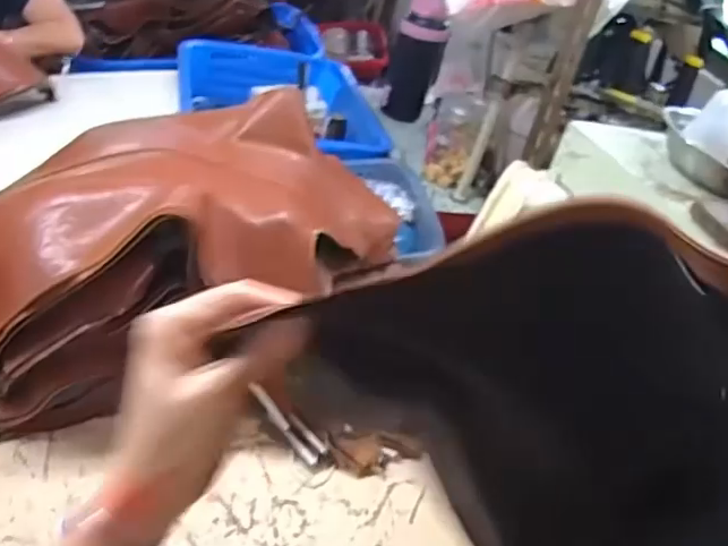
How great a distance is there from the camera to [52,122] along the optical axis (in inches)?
37.94

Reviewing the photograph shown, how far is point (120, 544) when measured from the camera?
286mm

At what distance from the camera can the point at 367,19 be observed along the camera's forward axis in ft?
9.175

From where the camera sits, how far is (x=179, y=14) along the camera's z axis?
1478 mm

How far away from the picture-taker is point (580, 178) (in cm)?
78.1

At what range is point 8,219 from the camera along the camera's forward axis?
588 millimetres

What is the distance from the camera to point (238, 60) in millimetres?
1346

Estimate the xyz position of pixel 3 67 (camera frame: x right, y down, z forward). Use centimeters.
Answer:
(-52.6, -33.0, 90.6)

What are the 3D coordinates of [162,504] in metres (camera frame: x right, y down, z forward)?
(-0.093, 0.102, 0.296)

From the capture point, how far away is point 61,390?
57.8 centimetres

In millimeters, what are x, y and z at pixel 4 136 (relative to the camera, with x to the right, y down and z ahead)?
(-517, -223, 911)

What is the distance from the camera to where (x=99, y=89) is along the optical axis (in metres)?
1.077
